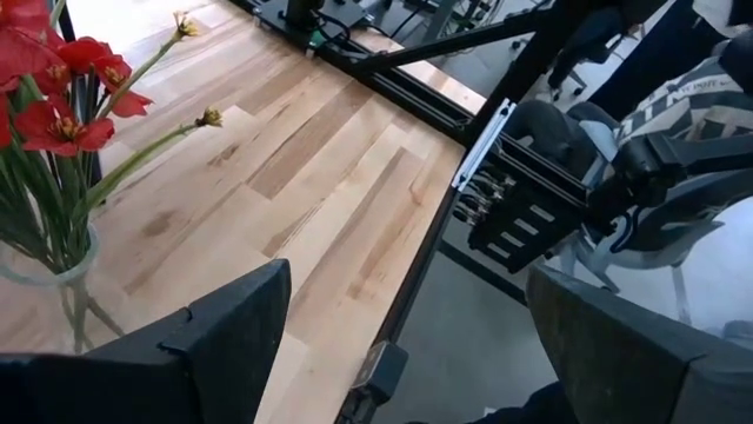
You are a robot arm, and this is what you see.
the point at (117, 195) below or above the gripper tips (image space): above
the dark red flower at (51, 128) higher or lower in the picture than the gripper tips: higher
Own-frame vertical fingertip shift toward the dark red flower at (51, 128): up
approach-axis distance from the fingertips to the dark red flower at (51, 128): 0.054 m
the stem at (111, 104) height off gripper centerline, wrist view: up: 0.044 m
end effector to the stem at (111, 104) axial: 0.076 m
